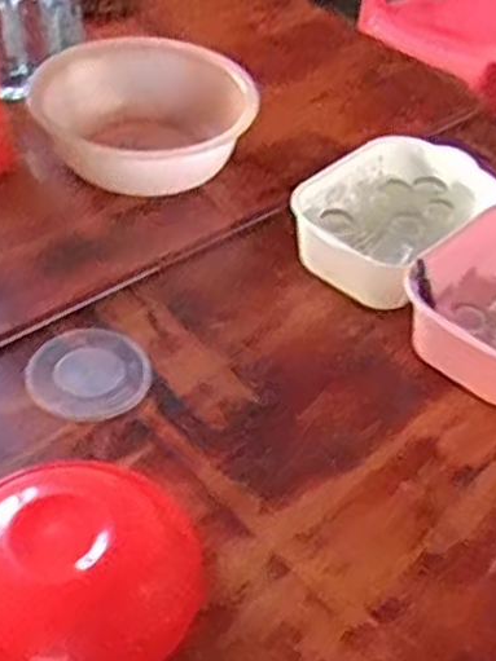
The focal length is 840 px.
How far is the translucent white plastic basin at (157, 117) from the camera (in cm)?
128.0
